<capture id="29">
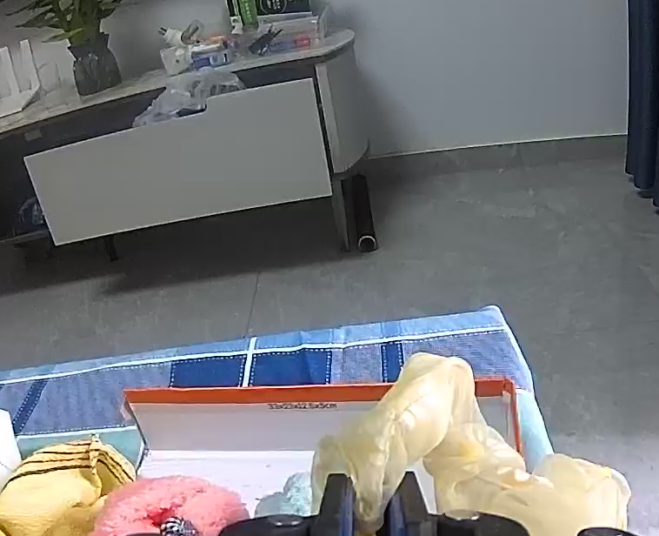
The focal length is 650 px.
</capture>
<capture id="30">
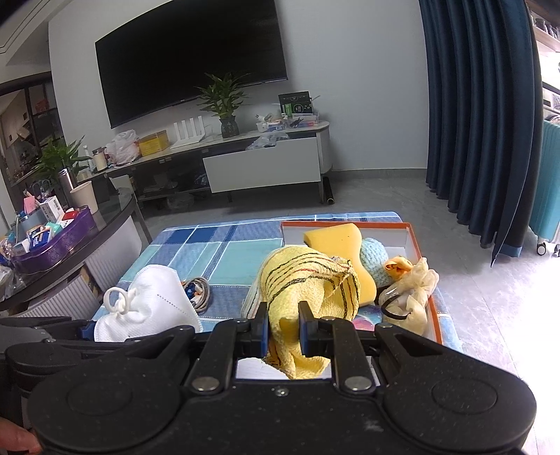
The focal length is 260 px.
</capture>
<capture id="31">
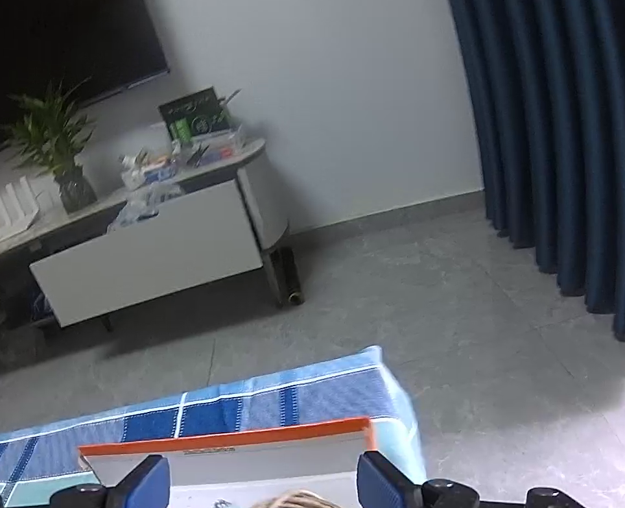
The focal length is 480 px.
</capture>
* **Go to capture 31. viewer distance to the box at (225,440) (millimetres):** 308
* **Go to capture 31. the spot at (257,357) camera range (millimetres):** 1190
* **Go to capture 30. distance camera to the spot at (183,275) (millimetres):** 464
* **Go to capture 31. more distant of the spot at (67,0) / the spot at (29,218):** spot at (29,218)
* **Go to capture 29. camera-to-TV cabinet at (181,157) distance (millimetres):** 1213
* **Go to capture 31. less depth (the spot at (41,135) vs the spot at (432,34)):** spot at (41,135)
